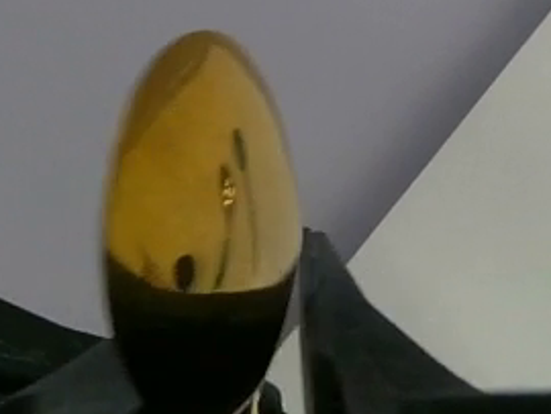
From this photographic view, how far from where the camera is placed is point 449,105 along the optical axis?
0.581 meters

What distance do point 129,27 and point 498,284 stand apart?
275 millimetres

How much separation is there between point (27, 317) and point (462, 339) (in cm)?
35.9

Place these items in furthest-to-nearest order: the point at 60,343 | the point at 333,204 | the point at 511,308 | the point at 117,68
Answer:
the point at 333,204 → the point at 117,68 → the point at 511,308 → the point at 60,343

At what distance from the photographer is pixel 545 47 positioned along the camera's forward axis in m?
0.530

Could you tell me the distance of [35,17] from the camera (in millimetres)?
491

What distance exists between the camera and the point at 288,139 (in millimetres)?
568

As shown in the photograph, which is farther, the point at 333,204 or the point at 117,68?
the point at 333,204

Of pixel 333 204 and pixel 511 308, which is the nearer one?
pixel 511 308

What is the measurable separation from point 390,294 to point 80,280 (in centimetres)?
22.0

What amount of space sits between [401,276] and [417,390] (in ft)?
1.572

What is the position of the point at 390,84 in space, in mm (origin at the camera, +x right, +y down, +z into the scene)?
(81, -87, 564)

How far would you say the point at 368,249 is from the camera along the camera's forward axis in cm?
59.9

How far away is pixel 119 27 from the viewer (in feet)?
1.657

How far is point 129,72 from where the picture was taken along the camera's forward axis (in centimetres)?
52.0

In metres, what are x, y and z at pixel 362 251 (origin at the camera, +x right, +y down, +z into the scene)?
(0.065, 0.033, 0.603)

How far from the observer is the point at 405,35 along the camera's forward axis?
1.802ft

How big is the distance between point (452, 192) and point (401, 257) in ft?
0.189

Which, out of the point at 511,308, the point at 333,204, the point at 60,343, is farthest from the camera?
the point at 333,204

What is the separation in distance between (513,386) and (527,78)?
0.212 m

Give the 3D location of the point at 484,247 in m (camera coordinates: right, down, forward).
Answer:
(0.128, 0.025, 0.492)

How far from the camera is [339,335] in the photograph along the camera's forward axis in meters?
0.097
